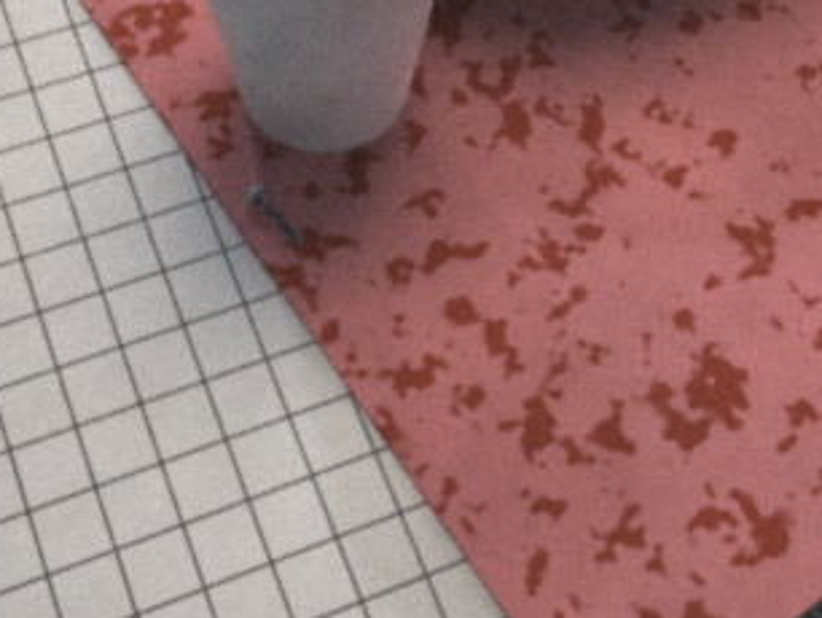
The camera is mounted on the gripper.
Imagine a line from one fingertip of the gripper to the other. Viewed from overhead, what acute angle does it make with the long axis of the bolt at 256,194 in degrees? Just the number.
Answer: 48
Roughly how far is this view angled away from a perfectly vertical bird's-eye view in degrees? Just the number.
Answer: 25
